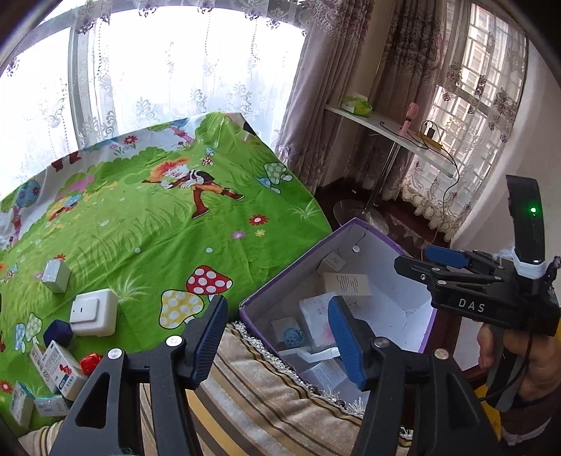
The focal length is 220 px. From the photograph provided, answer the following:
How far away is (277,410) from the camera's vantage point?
12.7 centimetres

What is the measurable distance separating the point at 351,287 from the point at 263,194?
0.802 ft

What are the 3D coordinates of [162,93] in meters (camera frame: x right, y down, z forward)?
(-0.384, -0.501, 0.525)

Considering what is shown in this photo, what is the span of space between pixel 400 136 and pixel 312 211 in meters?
0.721

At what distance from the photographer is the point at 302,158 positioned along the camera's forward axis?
1064 mm

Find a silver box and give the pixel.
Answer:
[56, 275]

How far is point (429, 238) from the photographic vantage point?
4.667 ft

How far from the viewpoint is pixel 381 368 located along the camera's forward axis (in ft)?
0.201

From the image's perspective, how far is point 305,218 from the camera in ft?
1.305

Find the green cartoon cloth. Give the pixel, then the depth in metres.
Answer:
(158, 228), 0.333 metres

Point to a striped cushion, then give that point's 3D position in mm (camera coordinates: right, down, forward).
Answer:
(263, 396), at (-10, 122, 140)

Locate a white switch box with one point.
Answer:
[93,312]

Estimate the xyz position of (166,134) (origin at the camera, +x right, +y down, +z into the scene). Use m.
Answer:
(-0.344, -0.336, 0.548)

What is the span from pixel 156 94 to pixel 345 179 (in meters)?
1.504

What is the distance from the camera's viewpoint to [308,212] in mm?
421

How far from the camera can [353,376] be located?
7.0 centimetres

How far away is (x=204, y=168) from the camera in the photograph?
0.484 meters

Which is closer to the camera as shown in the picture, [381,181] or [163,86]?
[163,86]

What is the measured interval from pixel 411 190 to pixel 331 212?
2.386ft

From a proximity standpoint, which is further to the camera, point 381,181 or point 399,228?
point 399,228

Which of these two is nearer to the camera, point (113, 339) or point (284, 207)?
point (113, 339)

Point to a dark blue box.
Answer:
(57,333)
